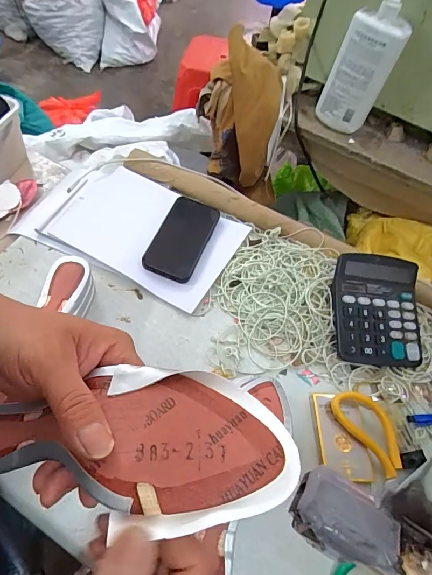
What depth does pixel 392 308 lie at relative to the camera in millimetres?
516

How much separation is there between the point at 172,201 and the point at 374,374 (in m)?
0.389

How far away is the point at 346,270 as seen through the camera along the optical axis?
514mm

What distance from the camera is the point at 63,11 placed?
219.2cm

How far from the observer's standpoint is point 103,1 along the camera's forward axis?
2.208 m

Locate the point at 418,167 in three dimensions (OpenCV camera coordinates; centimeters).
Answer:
(44.2, -25.9, 89.7)

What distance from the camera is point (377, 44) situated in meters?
0.781

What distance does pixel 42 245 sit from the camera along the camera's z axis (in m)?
0.556

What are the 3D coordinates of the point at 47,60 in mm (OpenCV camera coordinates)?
(-1062, -1409, 2414)

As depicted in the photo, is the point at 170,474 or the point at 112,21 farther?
the point at 112,21

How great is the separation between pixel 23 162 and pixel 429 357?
29.22 inches

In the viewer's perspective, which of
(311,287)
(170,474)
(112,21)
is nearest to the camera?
(170,474)

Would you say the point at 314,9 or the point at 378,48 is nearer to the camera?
the point at 378,48

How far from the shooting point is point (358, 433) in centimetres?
43.4

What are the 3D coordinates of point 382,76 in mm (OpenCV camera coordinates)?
(332, -423, 835)

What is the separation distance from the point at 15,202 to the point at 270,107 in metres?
0.617

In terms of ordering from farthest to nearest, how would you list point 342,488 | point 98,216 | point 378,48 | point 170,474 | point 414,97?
point 414,97
point 378,48
point 98,216
point 342,488
point 170,474

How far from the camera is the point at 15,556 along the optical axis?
0.382 metres

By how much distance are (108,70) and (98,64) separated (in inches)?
2.40

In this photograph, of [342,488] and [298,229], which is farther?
[298,229]

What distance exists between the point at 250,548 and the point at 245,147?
0.858 m

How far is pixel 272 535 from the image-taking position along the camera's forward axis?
0.372m

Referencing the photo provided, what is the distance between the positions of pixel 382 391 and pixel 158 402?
36.9cm
